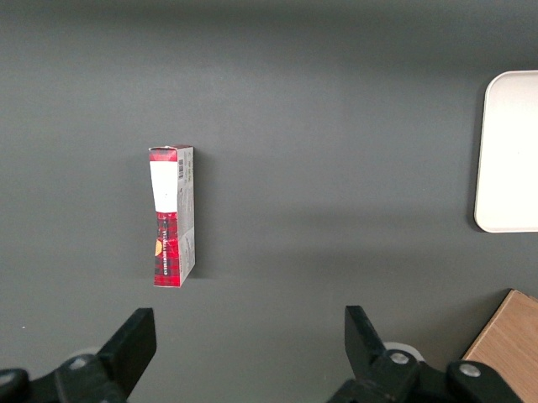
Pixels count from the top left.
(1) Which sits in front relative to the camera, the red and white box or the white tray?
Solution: The red and white box is closer to the camera.
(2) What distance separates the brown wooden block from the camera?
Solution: Roughly 0.542 m.
